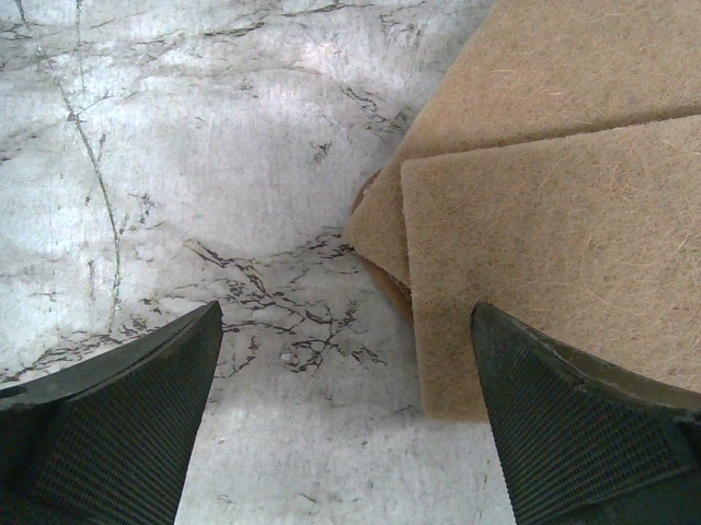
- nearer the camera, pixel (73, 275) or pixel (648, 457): pixel (648, 457)
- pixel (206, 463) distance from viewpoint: 16.5 centimetres
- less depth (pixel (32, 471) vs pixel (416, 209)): pixel (32, 471)
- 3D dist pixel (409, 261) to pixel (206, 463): 11.0 centimetres
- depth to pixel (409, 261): 15.6 centimetres
